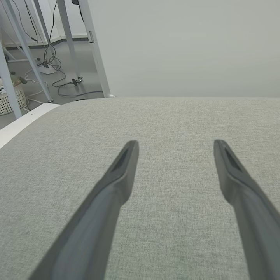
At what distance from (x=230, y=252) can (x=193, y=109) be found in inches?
9.34

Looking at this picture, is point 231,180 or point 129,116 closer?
point 231,180

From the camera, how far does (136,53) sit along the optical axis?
59.5 cm

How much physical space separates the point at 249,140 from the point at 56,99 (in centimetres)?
137.8

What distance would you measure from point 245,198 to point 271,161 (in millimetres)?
184

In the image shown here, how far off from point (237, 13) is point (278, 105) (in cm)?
29.2

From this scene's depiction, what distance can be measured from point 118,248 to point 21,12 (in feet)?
9.737

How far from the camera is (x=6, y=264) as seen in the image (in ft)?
0.596

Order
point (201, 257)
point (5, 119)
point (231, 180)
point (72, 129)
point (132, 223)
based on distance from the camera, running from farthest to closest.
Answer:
point (5, 119)
point (72, 129)
point (132, 223)
point (201, 257)
point (231, 180)

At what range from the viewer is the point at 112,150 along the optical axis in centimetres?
27.2

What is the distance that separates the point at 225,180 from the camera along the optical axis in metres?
0.081

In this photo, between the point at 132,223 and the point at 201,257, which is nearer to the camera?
the point at 201,257

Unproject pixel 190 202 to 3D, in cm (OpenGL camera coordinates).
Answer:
(5.1, -6.4, -18.9)

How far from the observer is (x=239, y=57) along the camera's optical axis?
50.4cm

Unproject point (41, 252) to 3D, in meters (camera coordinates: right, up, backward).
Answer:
(-0.088, -0.102, -0.183)

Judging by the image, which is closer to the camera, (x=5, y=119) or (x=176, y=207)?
(x=176, y=207)

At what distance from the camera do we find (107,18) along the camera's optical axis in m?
0.556

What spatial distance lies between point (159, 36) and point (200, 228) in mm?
534

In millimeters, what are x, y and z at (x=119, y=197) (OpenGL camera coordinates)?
(-8, -24, -81)

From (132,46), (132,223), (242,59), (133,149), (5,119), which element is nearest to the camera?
(133,149)

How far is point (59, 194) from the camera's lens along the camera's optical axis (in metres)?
0.229

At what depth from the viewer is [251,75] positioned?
52.1cm

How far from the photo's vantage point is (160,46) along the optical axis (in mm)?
557
